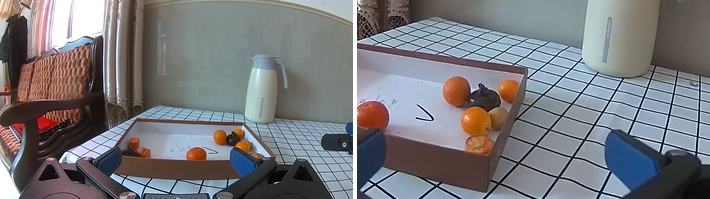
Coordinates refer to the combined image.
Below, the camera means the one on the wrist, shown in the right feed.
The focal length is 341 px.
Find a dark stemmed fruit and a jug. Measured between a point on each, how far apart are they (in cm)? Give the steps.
Dark stemmed fruit: at (484, 98), depth ≈ 44.4 cm
Jug: at (623, 2), depth ≈ 53.6 cm
Gap in the image plane ≈ 26.8 cm
Depth gap = 53.6 − 44.4 = 9.2 cm
Distance = √(gap in the image plane² + depth gap²) = √(26.8² + 9.2²) = 28.3 cm
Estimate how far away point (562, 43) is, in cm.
76.1
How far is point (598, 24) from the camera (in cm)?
57.4
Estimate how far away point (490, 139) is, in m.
0.394
